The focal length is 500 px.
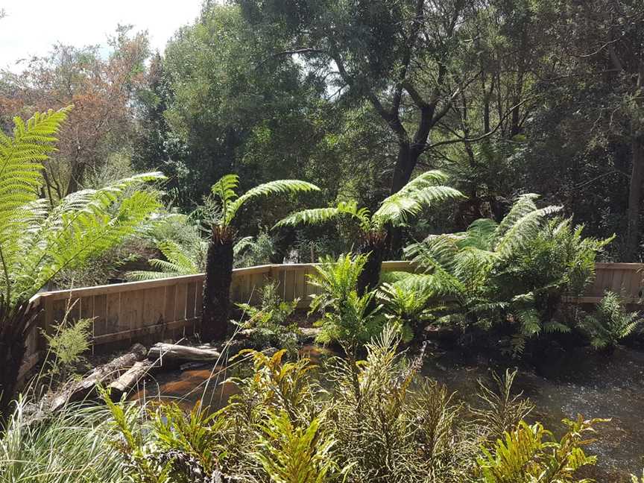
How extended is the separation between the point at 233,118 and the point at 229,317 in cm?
560

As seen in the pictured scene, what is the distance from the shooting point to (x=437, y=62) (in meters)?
10.6

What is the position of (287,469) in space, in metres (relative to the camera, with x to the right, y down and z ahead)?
(-0.08, 0.56, 1.22)

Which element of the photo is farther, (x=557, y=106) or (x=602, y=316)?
(x=557, y=106)

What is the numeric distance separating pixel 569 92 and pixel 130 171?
10.9 m

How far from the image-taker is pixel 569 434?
143 cm

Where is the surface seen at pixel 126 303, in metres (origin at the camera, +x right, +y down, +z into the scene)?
(-2.27, 0.72, 5.81)

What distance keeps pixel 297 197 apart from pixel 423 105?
11.8ft

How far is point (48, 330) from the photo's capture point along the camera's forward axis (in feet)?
16.7

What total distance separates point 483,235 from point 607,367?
241 cm

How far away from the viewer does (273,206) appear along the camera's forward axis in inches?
485

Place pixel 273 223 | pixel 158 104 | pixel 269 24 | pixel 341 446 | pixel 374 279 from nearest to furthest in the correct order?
pixel 341 446 → pixel 374 279 → pixel 269 24 → pixel 273 223 → pixel 158 104

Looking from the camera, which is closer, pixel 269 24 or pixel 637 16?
pixel 637 16

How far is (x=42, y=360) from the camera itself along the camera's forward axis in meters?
4.94

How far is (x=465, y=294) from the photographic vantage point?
22.4 ft

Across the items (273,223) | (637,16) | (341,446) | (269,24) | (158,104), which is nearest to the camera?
(341,446)

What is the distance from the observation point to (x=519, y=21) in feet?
30.9

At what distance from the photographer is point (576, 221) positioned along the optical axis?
10.6 m

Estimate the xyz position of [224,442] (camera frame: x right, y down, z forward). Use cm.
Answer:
(-34, 70, 174)

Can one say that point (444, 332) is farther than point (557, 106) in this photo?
No

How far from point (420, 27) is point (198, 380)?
8.36 metres

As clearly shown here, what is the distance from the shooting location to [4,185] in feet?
10.5

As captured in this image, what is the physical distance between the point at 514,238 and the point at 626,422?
8.61ft
